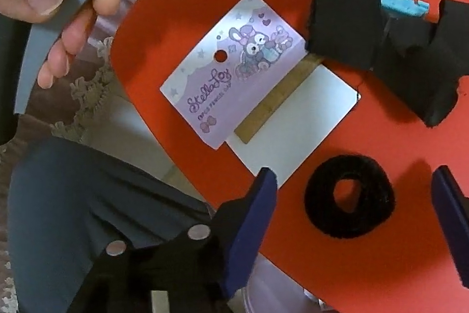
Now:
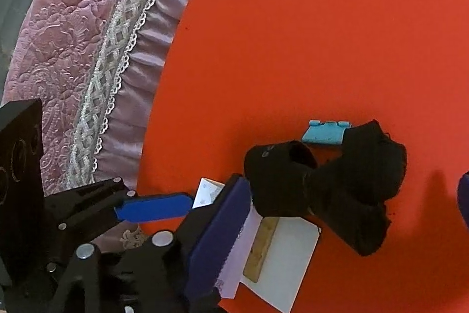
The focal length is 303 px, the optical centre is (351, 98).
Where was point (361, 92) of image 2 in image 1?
out of view
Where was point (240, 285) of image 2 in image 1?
[224, 144]
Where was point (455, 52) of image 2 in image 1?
out of view
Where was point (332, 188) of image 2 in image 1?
[420, 41]
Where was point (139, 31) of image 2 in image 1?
out of view
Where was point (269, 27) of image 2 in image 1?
out of view
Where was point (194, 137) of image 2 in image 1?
out of view
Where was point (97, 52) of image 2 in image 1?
out of view
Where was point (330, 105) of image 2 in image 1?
out of view
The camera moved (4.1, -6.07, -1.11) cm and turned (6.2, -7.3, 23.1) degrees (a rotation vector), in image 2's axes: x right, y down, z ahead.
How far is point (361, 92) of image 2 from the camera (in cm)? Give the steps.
Same point in image 1: out of view, so can't triangulate
Estimated depth ≈ 16.9 cm
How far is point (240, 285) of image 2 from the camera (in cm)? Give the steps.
Same point in image 1: (224, 144)
Lens distortion: too large to triangulate
Estimated depth ≈ 16.2 cm
